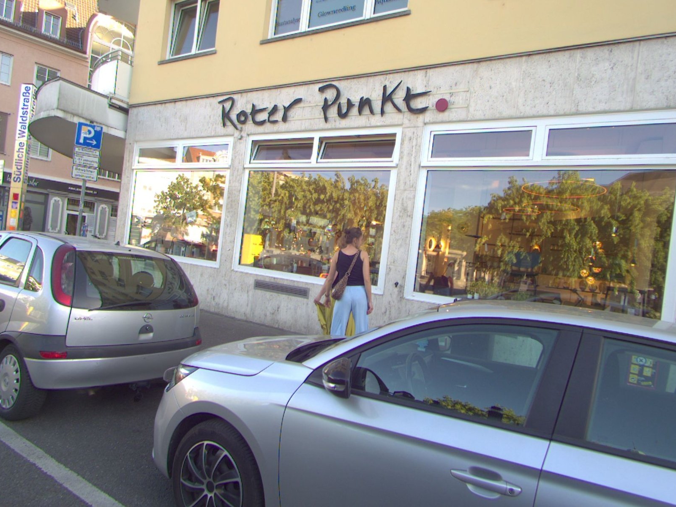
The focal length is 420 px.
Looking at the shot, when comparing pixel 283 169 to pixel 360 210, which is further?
pixel 360 210

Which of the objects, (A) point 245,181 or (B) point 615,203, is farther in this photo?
(B) point 615,203

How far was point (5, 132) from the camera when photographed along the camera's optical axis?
22.3 metres

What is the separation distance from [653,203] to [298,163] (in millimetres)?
6811

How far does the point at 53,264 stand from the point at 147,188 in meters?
7.72

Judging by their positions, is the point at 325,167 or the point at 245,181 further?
the point at 245,181

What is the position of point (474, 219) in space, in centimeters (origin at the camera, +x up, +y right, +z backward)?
(89, 366, -1129)

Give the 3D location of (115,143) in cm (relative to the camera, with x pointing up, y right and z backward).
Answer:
(275, -575, -1075)

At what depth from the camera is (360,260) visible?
474 cm

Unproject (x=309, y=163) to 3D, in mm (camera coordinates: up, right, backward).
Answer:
(1559, -522, -7543)

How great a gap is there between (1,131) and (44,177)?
2.85 m

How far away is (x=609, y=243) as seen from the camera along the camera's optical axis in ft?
49.7

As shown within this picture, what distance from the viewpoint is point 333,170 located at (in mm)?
7237

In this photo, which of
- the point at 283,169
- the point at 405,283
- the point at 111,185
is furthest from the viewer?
the point at 111,185

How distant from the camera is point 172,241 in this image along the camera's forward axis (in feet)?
31.4

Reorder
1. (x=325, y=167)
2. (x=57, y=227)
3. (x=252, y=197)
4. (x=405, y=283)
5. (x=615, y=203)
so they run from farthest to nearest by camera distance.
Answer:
(x=57, y=227) > (x=615, y=203) > (x=252, y=197) > (x=325, y=167) > (x=405, y=283)

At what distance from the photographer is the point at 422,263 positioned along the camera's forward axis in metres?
6.64

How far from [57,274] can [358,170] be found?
15.8 ft

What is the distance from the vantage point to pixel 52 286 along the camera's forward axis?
313cm

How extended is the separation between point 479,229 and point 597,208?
12.8 ft

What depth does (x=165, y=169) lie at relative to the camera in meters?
9.36

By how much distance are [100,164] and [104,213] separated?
2055 cm

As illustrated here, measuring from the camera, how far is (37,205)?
2359cm
